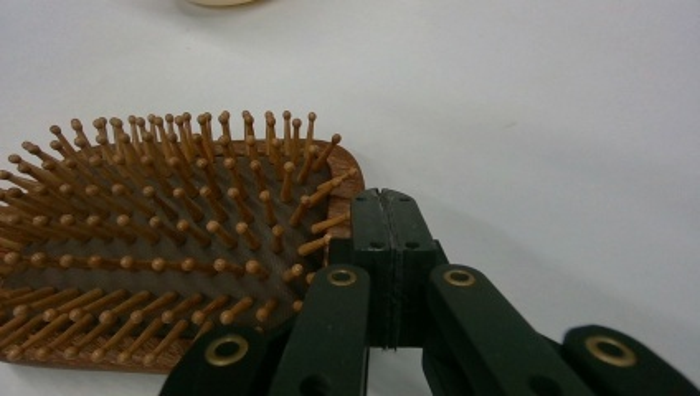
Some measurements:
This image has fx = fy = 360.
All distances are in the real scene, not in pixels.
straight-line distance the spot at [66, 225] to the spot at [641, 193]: 19.3 cm.
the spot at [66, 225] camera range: 10.9 cm.
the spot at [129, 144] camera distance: 12.3 cm.
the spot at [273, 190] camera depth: 12.0 cm.
